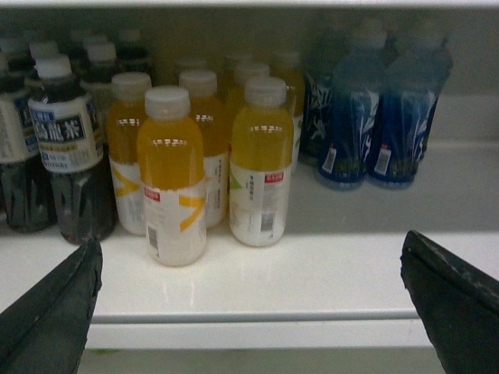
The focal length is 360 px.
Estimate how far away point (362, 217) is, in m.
0.467
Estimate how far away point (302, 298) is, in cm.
35.4
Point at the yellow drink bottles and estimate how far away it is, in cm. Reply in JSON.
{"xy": [174, 175], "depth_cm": 32.7}
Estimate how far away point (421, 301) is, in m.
0.091
